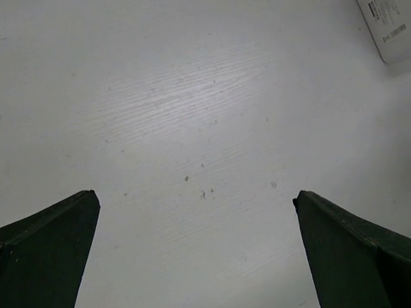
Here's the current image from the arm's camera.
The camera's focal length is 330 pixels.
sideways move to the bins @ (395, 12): Right: 0.254 m.
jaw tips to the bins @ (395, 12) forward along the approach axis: 0.349 m.
